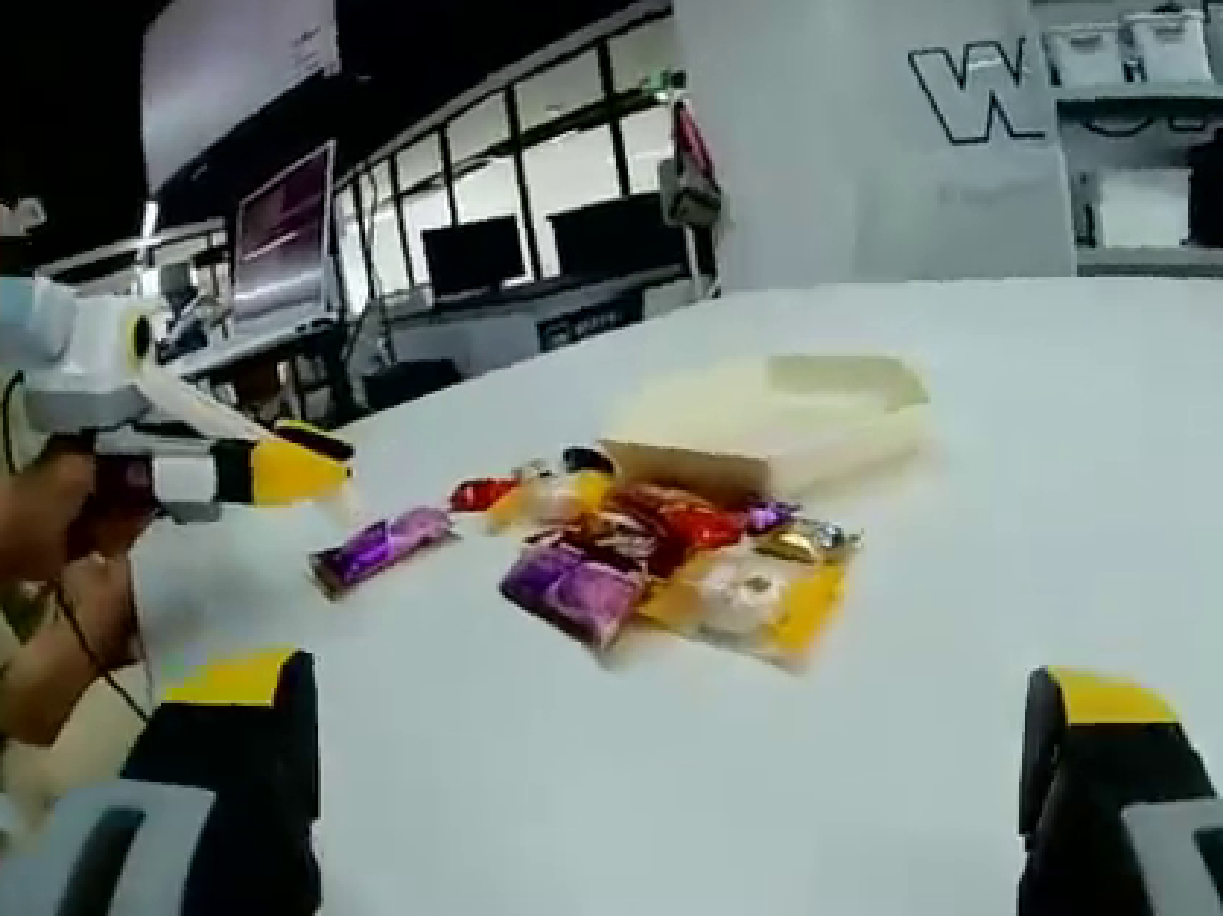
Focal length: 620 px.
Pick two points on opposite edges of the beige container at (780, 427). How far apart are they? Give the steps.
True size ≈ 18.1 cm
Edges: (609, 448), (930, 408)
Size in the image = sqrt((930 - 609)^2 + (448 - 408)^2) = 323 px
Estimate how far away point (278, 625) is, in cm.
25.1
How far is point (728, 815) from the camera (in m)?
0.134
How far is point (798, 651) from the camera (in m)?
0.195
